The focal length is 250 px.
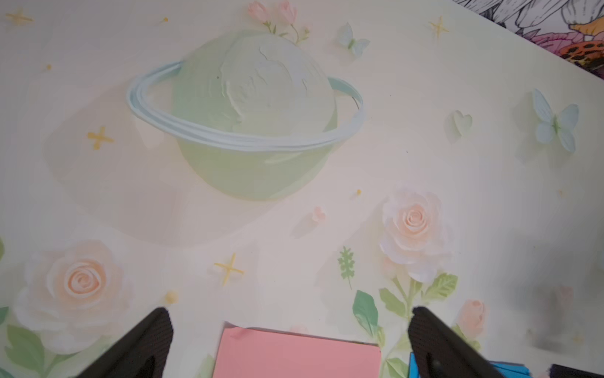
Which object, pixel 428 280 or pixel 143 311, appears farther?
pixel 428 280

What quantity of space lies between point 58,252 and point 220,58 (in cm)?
24.2

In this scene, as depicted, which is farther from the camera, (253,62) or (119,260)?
(253,62)

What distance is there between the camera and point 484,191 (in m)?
0.357

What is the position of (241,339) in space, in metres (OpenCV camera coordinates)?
(-0.064, 0.148, 0.264)

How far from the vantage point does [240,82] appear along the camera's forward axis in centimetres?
27.7

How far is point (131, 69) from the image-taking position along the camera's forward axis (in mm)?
250

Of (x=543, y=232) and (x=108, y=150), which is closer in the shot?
(x=108, y=150)

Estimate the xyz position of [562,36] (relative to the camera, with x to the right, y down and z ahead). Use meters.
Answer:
(0.433, -0.238, 0.422)

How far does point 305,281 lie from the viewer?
0.939ft

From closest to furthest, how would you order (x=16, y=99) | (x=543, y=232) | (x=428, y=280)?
(x=16, y=99), (x=428, y=280), (x=543, y=232)

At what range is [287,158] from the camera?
0.941ft

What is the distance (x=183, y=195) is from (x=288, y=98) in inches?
6.14

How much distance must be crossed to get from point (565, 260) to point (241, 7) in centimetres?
56.2

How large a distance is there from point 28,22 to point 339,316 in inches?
16.89

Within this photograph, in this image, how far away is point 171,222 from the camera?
0.832ft

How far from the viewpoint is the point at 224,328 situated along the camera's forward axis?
0.262 meters

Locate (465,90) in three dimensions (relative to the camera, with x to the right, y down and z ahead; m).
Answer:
(0.231, -0.131, 0.357)

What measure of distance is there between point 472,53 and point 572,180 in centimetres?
25.2

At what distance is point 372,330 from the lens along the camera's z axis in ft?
0.998

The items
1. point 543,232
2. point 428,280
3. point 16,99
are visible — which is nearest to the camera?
point 16,99

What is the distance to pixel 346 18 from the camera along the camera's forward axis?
31.5cm

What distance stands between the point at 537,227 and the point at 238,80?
463 mm
